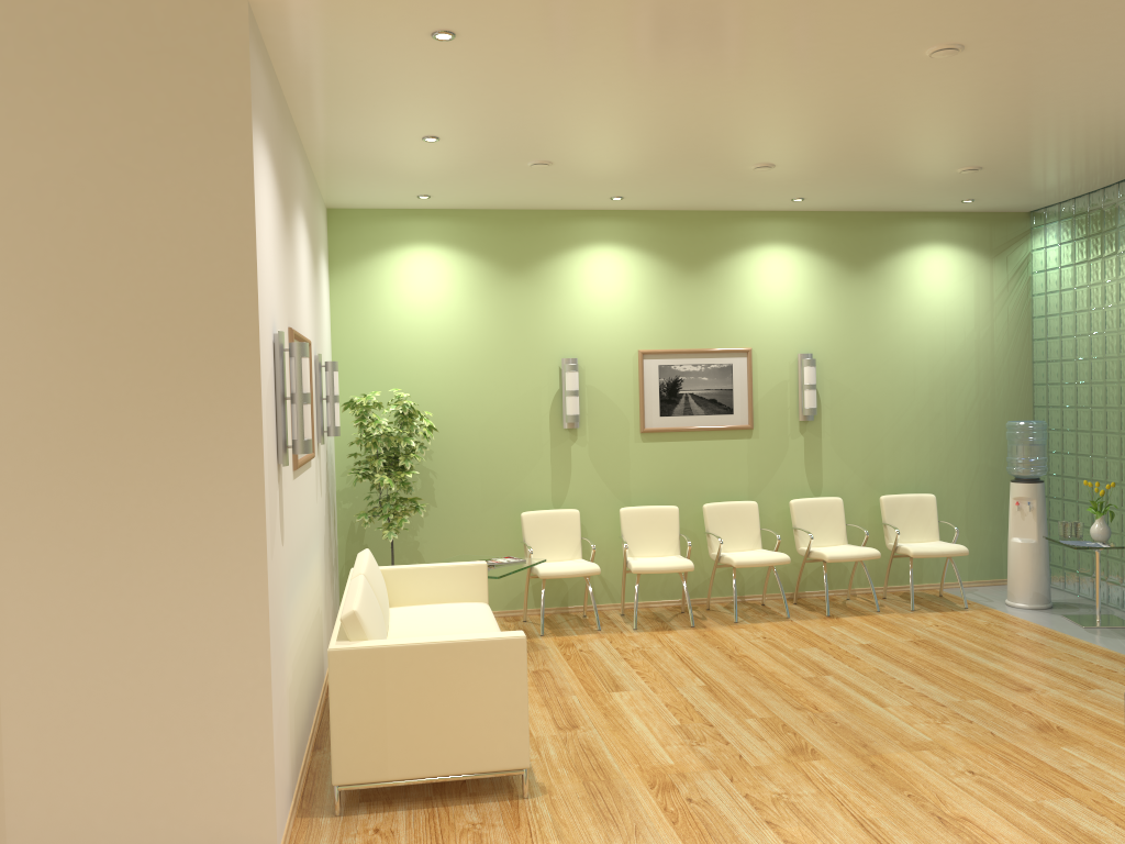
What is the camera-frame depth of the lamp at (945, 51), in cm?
447.3
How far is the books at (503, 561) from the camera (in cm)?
707.7
